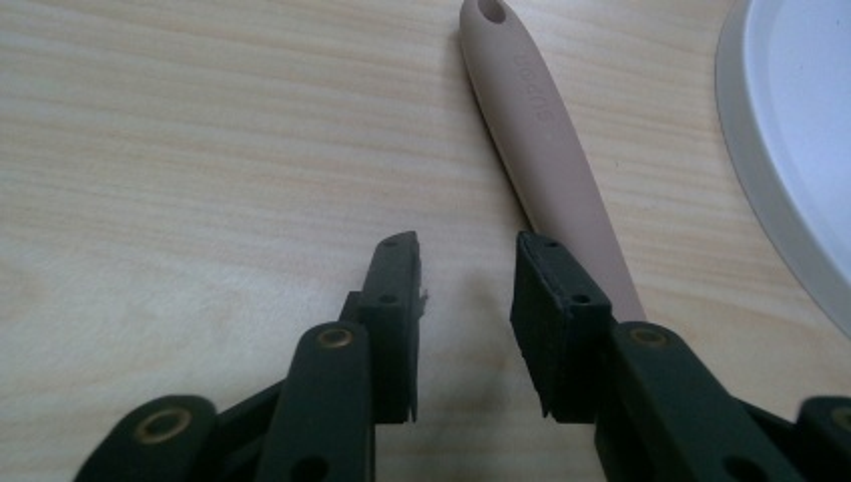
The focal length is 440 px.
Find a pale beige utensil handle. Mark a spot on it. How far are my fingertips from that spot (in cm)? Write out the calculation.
Where the fingertips would meet: pixel (463, 270), depth ≈ 11.4 cm
Pale beige utensil handle: pixel (532, 133), depth ≈ 12.3 cm
Forward = object depth − fingertip depth = 12.3 − 11.4 = 0.9 cm
Right of the fingertips ≈ 2.0 cm
Down from the fingertips ≈ -3.8 cm
Total distance = √(forward² + right² + down²) = √(0.9² + 2.0² + (-3.8)²) = 4.4 cm
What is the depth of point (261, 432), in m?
0.06
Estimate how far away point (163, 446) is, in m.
0.05
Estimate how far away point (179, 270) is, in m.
0.11
